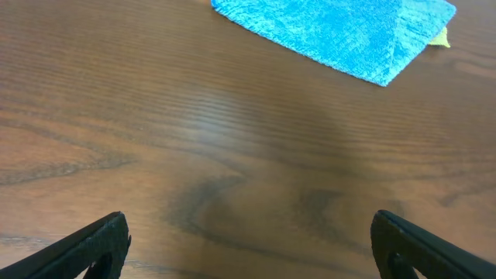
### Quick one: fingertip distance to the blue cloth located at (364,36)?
0.249m

